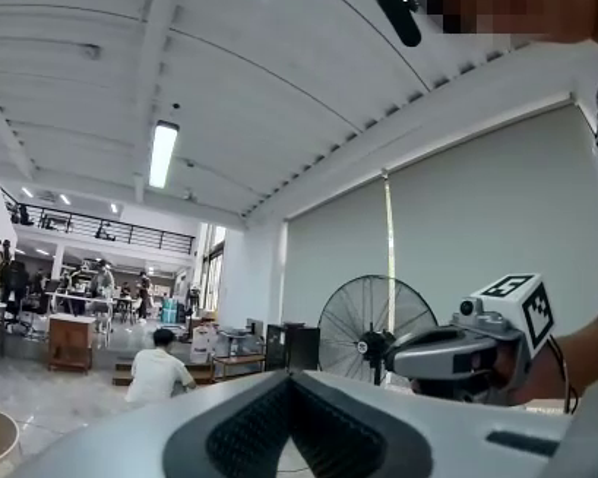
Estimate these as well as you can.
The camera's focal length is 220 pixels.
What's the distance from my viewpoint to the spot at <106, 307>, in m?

~3.08 m

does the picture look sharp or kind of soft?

kind of soft, especially in the background

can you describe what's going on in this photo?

it's a wide view of a big indoor workspace with a white ceiling, a railed upper level and people in the background. someone in a light shirt is low to the floor with their back to the camera, and there's a big round fan near some pale window shades. on the right, a hand holds a grey device with a black and white marker block on it, and dark gripper tips show at the bottom.

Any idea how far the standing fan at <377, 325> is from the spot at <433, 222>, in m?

~1.05 m

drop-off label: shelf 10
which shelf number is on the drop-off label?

shelf 10

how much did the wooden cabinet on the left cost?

can't tell from a photo

